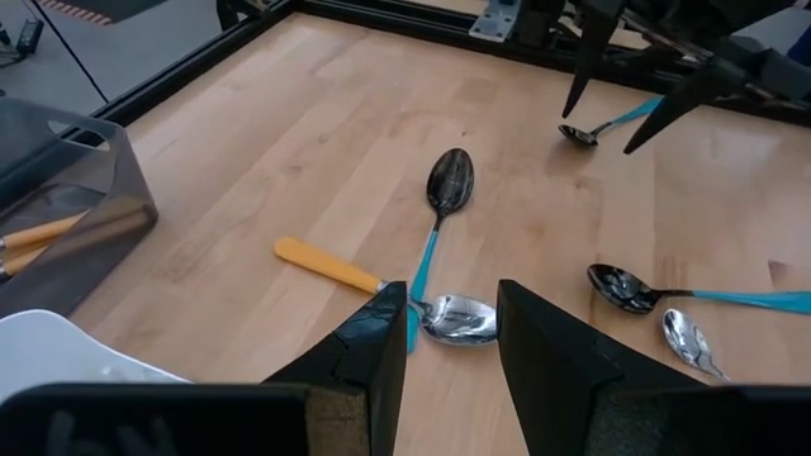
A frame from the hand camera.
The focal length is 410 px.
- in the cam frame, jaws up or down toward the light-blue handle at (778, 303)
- Down.
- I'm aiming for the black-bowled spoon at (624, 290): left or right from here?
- Right.
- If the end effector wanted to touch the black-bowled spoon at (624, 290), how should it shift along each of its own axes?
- Right: 14.9 centimeters, then down: 8.9 centimeters, then forward: 17.3 centimeters.
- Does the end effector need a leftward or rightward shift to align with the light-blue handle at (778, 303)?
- Right.
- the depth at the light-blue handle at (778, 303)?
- 31.9 centimeters.
